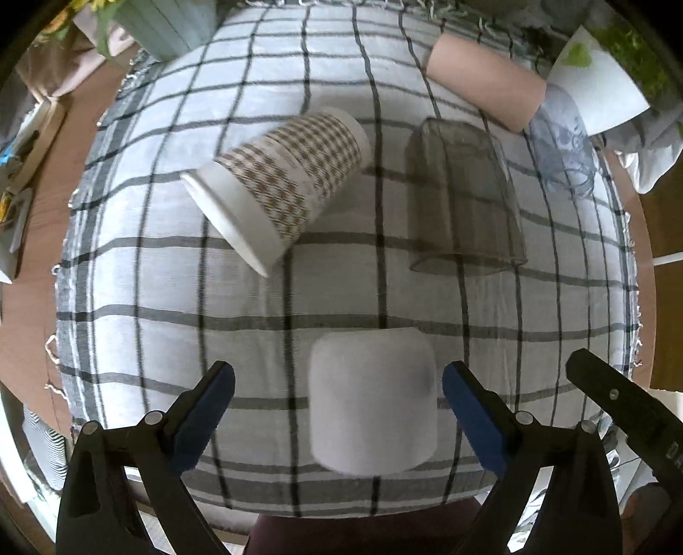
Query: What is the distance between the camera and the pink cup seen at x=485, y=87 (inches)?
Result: 6
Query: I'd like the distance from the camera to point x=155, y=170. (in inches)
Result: 6
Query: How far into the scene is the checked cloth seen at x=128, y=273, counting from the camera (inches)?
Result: 6
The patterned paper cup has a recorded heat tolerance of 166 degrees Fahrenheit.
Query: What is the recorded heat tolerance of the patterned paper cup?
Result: 166 degrees Fahrenheit
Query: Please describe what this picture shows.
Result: The picture shows several cups and tumblers, some opaque and some see-through, on a checked cloth, with dark gripper fingers visible at the lower edge.
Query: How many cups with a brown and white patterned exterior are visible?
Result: One cup
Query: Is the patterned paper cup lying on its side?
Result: Yes, the patterned paper cup is lying on its side.
